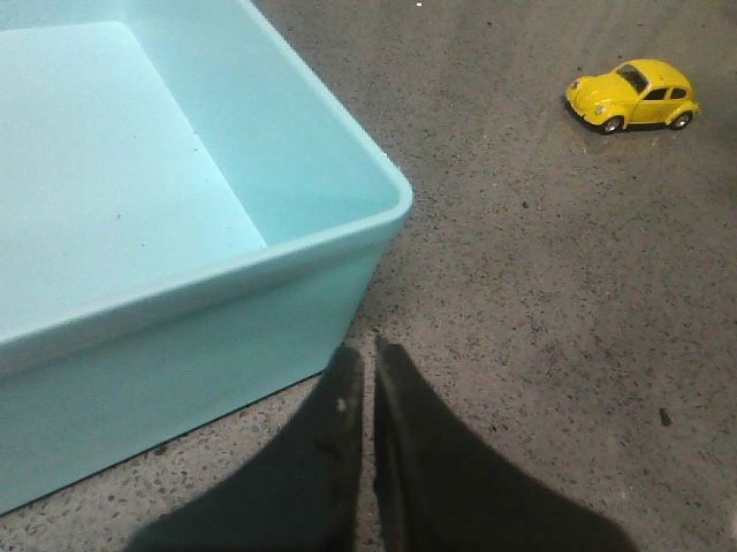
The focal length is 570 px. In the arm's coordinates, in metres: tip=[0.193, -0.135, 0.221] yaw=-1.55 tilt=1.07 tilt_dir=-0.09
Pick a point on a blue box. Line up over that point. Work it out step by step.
Blue box: pixel (200, 213)
Spot straight below the gripper: (293, 546)
Offset right in the image ≈ -0.060 m
Offset up in the image ≈ 0.148 m
Image right, in the arm's axes = (cos(yaw), sin(yaw)) = (cos(-1.55), sin(-1.55)) = (0.021, -1.000)
Image up, in the arm's axes = (-sin(yaw), cos(yaw)) = (1.000, 0.021)
Move = offset right * image right + offset up * image up = -0.060 * (0.021, -1.000) + 0.148 * (1.000, 0.021) = (0.147, 0.063) m
Goal = tip + move = (0.193, -0.135) + (0.147, 0.063) = (0.340, -0.072) m
Distance to move = sqrt(0.147^2 + 0.063^2) = 0.160 m
Lined up to begin with (within 0.02 m)? 0.160 >= 0.02, so no
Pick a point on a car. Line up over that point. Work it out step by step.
Car: pixel (643, 91)
Spot straight below the gripper: (293, 546)
Offset right in the image ≈ 0.220 m
Offset up in the image ≈ 0.308 m
Image right, in the arm's axes = (cos(yaw), sin(yaw)) = (cos(-1.55), sin(-1.55)) = (0.021, -1.000)
Image up, in the arm's axes = (-sin(yaw), cos(yaw)) = (1.000, 0.021)
Move = offset right * image right + offset up * image up = 0.220 * (0.021, -1.000) + 0.308 * (1.000, 0.021) = (0.313, -0.214) m
Goal = tip + move = (0.193, -0.135) + (0.313, -0.214) = (0.506, -0.349) m
Distance to move = sqrt(0.313^2 + (-0.214)^2) = 0.379 m
Lined up to begin with (within 0.02 m)? 0.379 >= 0.02, so no
